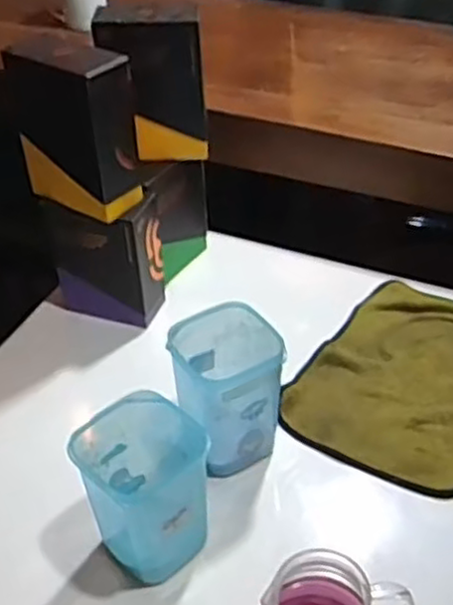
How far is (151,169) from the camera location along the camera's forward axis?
83.5cm

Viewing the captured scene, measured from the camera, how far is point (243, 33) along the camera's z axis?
1132 millimetres

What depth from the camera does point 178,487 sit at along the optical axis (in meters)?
0.596

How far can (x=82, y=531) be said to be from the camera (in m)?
0.694

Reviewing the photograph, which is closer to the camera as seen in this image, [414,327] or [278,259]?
[414,327]

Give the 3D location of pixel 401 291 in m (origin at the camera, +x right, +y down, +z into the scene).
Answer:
(0.224, -0.014, 0.916)

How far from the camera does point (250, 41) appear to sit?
1.118 m

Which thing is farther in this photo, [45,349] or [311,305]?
[311,305]

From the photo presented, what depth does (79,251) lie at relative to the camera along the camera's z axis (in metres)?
0.873

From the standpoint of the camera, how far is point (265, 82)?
1.060 metres

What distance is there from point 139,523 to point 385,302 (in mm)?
461

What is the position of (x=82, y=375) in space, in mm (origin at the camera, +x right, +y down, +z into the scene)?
(-163, 84, 825)

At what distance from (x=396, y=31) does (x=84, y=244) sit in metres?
0.652

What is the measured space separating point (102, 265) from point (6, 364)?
161mm

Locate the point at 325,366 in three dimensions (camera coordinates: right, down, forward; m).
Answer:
(0.115, 0.075, 0.831)

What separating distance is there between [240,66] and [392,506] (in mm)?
686

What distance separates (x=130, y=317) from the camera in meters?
0.887

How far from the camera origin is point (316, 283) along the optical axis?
990 millimetres

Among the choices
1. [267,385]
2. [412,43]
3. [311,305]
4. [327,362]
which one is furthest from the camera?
[412,43]

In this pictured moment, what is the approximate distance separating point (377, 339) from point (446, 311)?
101 millimetres

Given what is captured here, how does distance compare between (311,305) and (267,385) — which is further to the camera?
(311,305)

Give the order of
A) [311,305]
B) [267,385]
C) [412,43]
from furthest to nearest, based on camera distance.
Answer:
1. [412,43]
2. [311,305]
3. [267,385]

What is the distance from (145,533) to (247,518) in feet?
0.464
